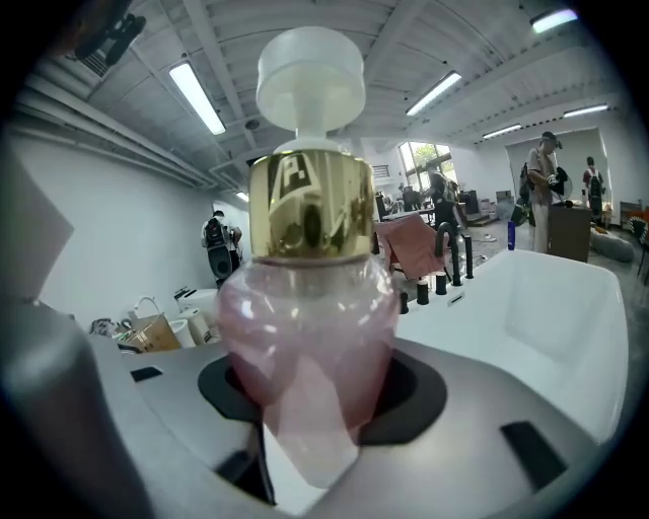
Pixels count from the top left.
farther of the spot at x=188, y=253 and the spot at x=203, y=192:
the spot at x=203, y=192
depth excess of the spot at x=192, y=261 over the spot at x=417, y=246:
1.1 meters
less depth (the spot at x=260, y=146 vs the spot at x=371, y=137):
the spot at x=260, y=146
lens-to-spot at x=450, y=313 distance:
0.5 meters
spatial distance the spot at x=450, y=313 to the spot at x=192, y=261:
3.6 meters
